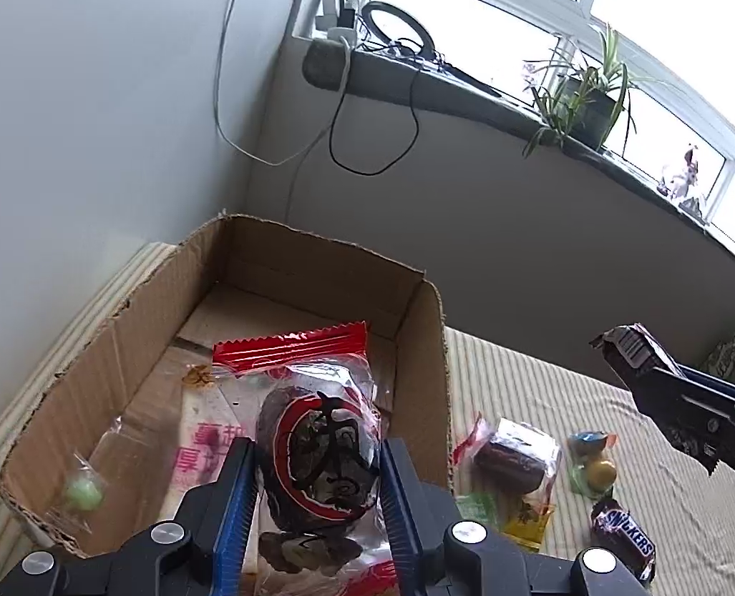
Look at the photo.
Can you tell how far the open cardboard box seen at <427, 319> is from the camera? Roughly is fine. Say it as you would aloud.
=> thirty centimetres
depth from camera for the green wrapper seen at <479, 507>
Roughly is fine. Say it as you would aloud.
=> twenty-four centimetres
Quick one: the wrapped brown cake seen at <517, 459> nearer the lens than the green sweet seen at <81, 492>?
=> no
Please verify whether the lens is less than 10 centimetres from the yellow wrapper seen at <529, 516>.
=> no
If I'm looking through this camera, how far away is the striped tablecloth seen at <542, 376>? Roughly is fine. Say it as you would aloud.
=> thirty-nine centimetres
